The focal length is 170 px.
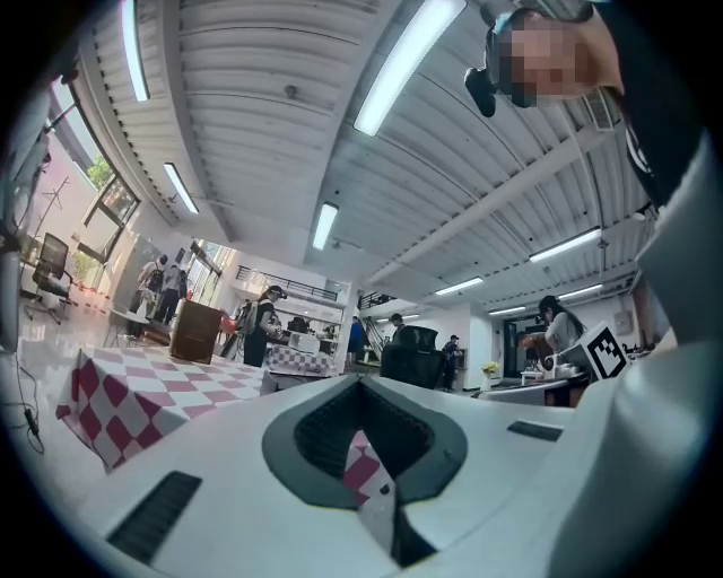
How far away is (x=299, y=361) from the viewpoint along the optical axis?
2.104 meters

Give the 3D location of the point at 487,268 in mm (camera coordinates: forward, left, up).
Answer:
(3308, -2813, 440)

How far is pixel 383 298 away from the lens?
5435 mm

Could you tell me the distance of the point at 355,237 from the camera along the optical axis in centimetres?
322.9

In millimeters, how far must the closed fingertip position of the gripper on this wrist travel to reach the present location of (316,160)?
2387

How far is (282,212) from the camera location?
108.08 inches

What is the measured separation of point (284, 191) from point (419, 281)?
150.05 inches

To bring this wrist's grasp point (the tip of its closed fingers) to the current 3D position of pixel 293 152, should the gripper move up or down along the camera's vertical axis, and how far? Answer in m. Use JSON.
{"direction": "up", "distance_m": 1.700}

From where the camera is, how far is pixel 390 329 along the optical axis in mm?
5245

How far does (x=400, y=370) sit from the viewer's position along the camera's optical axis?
41.66 inches

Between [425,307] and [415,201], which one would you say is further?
[425,307]

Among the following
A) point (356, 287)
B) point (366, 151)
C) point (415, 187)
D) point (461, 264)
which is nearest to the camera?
point (366, 151)

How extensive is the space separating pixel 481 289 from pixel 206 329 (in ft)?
18.101

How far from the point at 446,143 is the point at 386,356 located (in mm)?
2081

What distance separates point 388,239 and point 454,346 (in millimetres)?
3860

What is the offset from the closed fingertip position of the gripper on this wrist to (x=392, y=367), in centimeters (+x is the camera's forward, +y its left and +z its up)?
(94.9, -19.5, -47.8)

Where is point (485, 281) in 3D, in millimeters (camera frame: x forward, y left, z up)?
(3856, -3193, 156)

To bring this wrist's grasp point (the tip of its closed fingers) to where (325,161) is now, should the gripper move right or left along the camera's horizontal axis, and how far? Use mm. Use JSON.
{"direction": "left", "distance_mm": 396}

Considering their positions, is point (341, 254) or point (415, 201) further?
point (341, 254)

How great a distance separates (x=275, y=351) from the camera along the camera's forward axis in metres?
2.035

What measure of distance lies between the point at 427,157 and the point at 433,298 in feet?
14.050

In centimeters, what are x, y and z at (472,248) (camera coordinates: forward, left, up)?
(285.0, -209.3, 73.5)

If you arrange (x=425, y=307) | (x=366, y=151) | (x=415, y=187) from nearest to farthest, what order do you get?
(x=366, y=151) < (x=415, y=187) < (x=425, y=307)

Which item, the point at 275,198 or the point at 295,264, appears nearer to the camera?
the point at 275,198

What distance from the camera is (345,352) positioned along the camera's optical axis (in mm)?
4057

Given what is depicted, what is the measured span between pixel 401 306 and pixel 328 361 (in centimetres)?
357.5

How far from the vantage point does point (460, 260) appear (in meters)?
3.276
